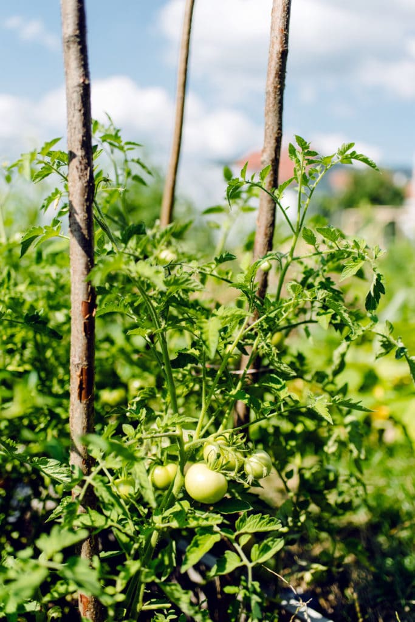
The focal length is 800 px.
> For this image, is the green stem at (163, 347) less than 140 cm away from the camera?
yes
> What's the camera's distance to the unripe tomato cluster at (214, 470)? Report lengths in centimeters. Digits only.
114.8
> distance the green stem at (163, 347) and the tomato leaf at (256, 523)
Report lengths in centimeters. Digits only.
27.9
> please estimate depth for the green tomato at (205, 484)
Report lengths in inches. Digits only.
43.9
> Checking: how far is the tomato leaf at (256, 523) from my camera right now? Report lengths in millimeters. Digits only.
1117
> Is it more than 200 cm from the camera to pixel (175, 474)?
no
